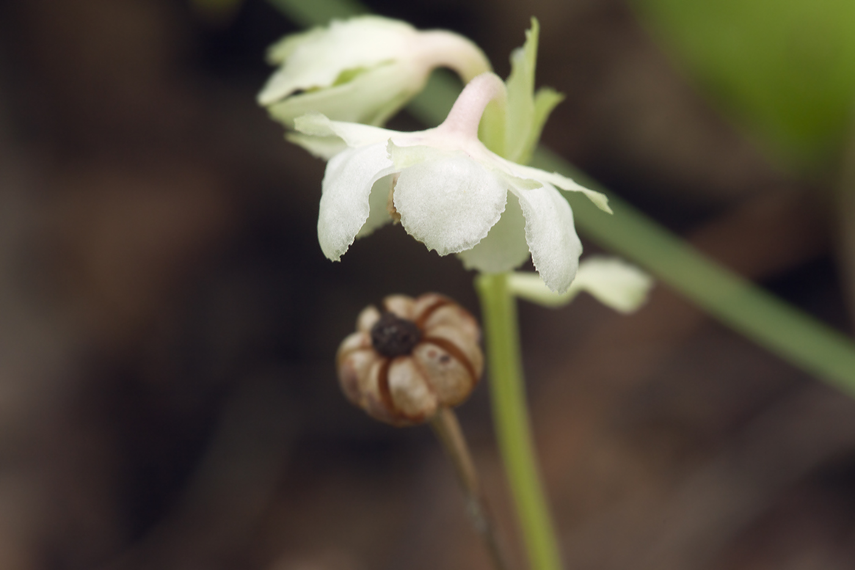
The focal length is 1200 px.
Input: How far is the dried seed capsule near <411, 358> away from the translucent petal near <335, 54>? [centimeters] Tell me briefly.
Output: Straight line: 1.8 cm.
Input: The white flower near <446, 191>, length end to end? [centimeters] Tell me briefly.
Output: I make the white flower near <446, 191> about 1.5 cm.
Input: The dark center of seed capsule near <394, 335> — depth? [centimeters] Tell me briefly.
Output: I'd say 6.3 cm.
